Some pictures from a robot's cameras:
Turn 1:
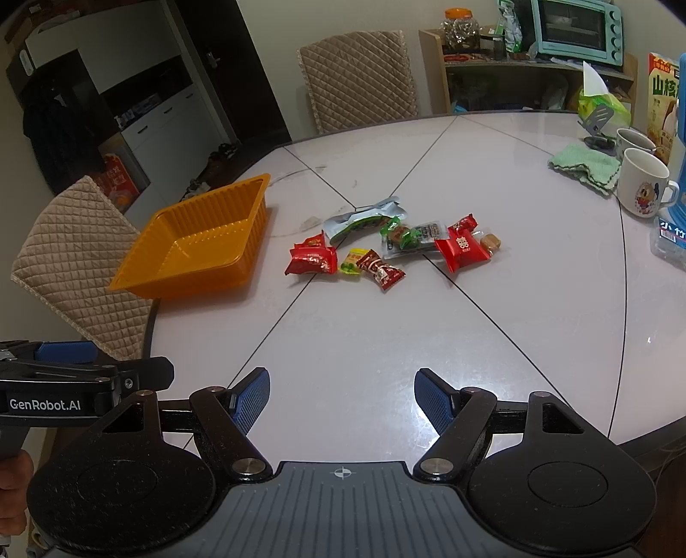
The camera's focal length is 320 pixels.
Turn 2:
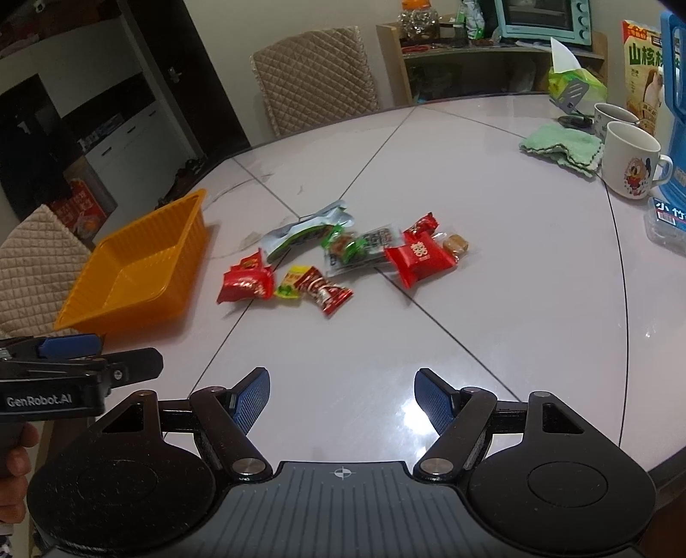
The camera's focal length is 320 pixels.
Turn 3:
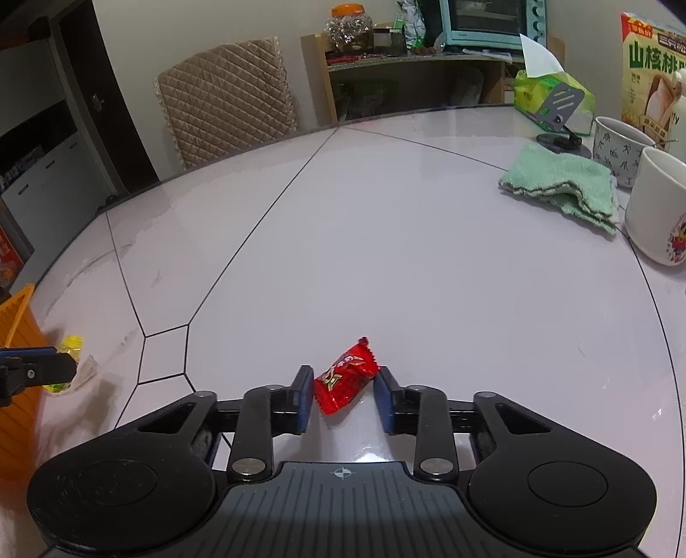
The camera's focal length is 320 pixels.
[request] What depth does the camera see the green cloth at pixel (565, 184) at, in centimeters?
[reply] Its depth is about 23 cm.
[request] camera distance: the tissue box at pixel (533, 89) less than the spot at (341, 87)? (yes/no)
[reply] yes
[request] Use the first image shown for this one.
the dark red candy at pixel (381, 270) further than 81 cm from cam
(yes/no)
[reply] no
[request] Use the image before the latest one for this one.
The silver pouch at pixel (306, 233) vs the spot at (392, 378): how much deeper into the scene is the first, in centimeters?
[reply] I'd say 11 cm.
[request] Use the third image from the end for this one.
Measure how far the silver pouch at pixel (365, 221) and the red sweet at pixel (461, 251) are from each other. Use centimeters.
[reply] Just about 14 cm.
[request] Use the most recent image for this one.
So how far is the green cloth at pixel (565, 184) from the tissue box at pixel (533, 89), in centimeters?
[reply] Roughly 30 cm.
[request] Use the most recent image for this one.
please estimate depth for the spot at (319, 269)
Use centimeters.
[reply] It's about 25 cm away.
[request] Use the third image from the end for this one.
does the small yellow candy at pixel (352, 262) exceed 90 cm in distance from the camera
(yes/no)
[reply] no
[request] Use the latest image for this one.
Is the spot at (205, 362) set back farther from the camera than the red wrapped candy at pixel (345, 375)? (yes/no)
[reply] yes
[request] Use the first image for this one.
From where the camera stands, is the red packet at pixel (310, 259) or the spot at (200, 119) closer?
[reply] The red packet at pixel (310, 259).
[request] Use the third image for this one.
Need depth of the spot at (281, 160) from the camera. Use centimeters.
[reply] The spot at (281, 160) sits about 40 cm away.
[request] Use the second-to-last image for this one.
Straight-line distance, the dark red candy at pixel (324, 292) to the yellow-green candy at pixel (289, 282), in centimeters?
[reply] Close to 5 cm.
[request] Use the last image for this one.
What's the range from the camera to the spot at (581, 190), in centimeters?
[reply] It's roughly 22 cm from the lens.
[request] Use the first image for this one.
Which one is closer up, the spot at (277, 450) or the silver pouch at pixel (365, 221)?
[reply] The spot at (277, 450) is closer to the camera.
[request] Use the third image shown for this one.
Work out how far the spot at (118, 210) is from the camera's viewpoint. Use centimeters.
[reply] 44 cm.
